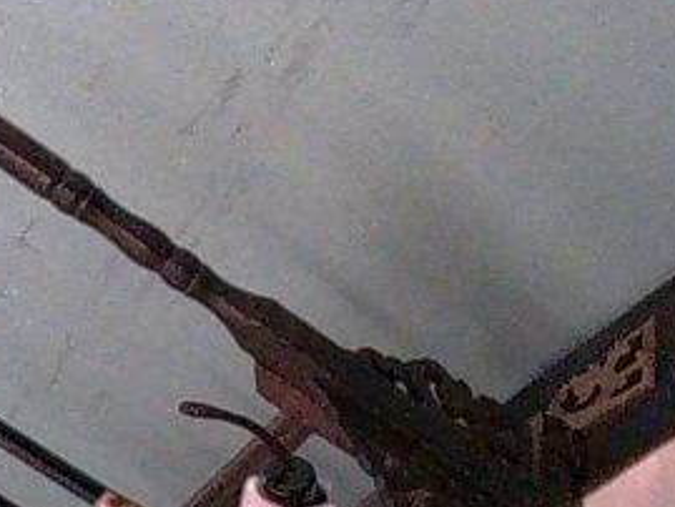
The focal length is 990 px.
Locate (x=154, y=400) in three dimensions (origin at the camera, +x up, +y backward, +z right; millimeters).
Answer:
(-76, -503, -95)

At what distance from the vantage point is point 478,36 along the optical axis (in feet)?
1.170

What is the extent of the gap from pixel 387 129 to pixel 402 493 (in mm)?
147

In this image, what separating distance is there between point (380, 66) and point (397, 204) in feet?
0.195

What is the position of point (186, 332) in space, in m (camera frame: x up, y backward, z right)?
(-0.038, -0.471, -0.073)

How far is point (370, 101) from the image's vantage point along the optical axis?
1.247ft

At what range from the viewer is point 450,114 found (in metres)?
0.376

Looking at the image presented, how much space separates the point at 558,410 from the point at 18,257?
0.256 meters

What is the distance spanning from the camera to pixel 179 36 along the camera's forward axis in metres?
0.378

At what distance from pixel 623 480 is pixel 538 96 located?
0.450 feet

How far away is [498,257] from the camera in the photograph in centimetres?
40.8

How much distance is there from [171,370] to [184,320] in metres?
0.036

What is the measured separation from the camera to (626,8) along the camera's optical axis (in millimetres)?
341

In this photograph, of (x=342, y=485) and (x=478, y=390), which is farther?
(x=342, y=485)

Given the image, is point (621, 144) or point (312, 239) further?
point (312, 239)

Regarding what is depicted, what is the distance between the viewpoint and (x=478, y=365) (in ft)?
1.451

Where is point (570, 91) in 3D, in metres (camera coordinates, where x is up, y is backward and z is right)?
(0.057, -0.361, 0.081)

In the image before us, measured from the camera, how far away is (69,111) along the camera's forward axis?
1.338ft

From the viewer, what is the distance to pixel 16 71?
401mm

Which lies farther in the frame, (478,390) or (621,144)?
(478,390)

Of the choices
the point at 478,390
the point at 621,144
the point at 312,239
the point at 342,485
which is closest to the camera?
the point at 621,144

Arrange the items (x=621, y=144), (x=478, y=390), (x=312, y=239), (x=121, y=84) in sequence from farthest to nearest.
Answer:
(x=478, y=390) → (x=312, y=239) → (x=121, y=84) → (x=621, y=144)

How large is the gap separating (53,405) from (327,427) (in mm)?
259
